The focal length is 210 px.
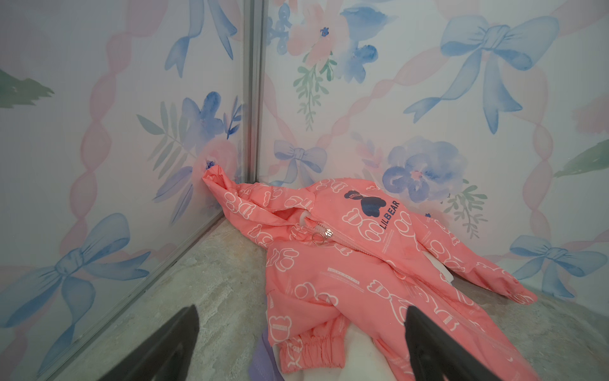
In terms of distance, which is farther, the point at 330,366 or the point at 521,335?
the point at 521,335

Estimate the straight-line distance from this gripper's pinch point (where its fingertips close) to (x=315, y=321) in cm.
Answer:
18.4

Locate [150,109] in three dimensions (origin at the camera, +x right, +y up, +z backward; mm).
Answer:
(-207, 112, -295)

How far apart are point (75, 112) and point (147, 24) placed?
0.128 meters

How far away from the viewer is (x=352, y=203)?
37.2 cm

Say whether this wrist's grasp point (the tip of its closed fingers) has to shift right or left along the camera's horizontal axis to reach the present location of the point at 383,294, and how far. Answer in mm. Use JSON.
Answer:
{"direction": "right", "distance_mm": 104}

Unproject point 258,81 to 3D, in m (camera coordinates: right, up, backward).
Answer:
(-0.089, 0.233, -0.464)

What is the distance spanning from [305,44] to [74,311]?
54.4cm

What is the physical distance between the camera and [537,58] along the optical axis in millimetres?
321

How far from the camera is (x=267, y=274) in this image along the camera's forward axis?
0.315 m

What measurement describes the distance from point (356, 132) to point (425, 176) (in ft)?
0.559

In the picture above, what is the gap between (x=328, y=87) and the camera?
0.442 meters

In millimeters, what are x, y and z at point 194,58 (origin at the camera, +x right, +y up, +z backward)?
(-166, 201, -335)

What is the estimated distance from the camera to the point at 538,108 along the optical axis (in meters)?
0.344

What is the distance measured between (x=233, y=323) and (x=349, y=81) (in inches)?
17.53

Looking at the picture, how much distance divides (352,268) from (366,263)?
0.112 feet

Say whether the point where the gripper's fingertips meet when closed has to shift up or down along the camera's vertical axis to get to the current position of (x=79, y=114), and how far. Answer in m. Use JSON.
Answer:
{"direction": "up", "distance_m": 0.131}

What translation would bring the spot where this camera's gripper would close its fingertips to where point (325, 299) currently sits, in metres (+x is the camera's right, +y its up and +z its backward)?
(0.031, -0.065, -0.160)

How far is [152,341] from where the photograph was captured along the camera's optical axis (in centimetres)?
7.2

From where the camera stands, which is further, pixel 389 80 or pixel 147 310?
pixel 389 80

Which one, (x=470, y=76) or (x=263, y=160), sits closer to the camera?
(x=470, y=76)

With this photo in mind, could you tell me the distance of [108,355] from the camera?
10.06 inches

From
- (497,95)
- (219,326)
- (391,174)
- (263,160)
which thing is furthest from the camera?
(263,160)

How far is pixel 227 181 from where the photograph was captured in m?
0.457

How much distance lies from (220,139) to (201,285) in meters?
0.276

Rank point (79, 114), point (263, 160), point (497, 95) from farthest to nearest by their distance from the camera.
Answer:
point (263, 160)
point (497, 95)
point (79, 114)

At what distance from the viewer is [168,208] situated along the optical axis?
0.385 m
